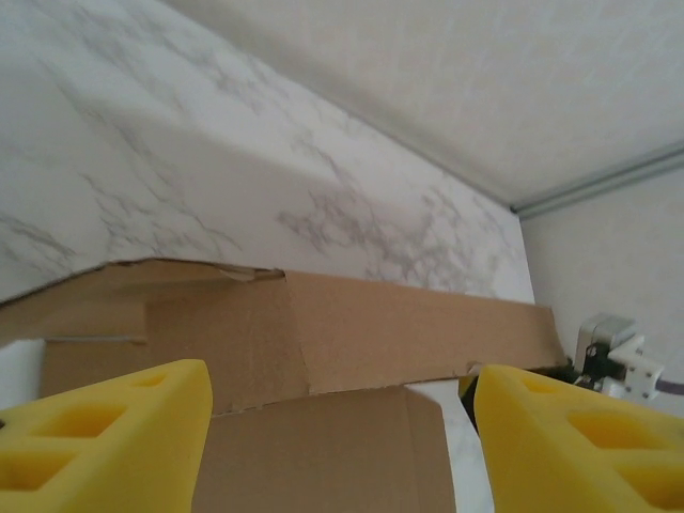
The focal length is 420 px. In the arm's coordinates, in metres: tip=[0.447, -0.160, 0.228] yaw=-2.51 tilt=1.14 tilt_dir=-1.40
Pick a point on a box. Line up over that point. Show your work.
Box: pixel (279, 336)
Where the gripper would land: (212, 401)
Error right in the picture ≈ 0.016 m
Error up in the picture ≈ 0.023 m
Picture right, in the arm's axes = (cos(yaw), sin(yaw)) = (cos(-2.51), sin(-2.51)) = (-0.807, -0.590)
Picture up, in the arm's axes = (-sin(yaw), cos(yaw)) = (0.590, -0.807)
Move = error right × picture right + error up × picture up = 0.016 × (-0.807, -0.590) + 0.023 × (0.590, -0.807) = (0.001, -0.028) m
New position = tip + move = (0.447, -0.160) + (0.001, -0.028) = (0.448, -0.188) m
Length of the move = √(0.001² + (-0.028)²) = 0.028 m
Lined up already (within 0.02 m)? 0.028 ≥ 0.02, so no
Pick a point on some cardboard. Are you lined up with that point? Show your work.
Cardboard: pixel (319, 475)
Where the gripper would land: (212, 401)
Error right in the picture ≈ 0.174 m
Error up in the picture ≈ -0.032 m
Picture right, in the arm's axes = (cos(yaw), sin(yaw)) = (cos(-2.51), sin(-2.51)) = (-0.807, -0.590)
Picture up, in the arm's axes = (-sin(yaw), cos(yaw)) = (0.590, -0.807)
Move = error right × picture right + error up × picture up = 0.174 × (-0.807, -0.590) + (-0.032) × (0.590, -0.807) = (-0.159, -0.077) m
New position = tip + move = (0.447, -0.160) + (-0.159, -0.077) = (0.288, -0.237) m
Length of the move = √((-0.159)² + (-0.077)²) = 0.177 m
Lined up (within 0.02 m)? 0.177 ≥ 0.02, so no
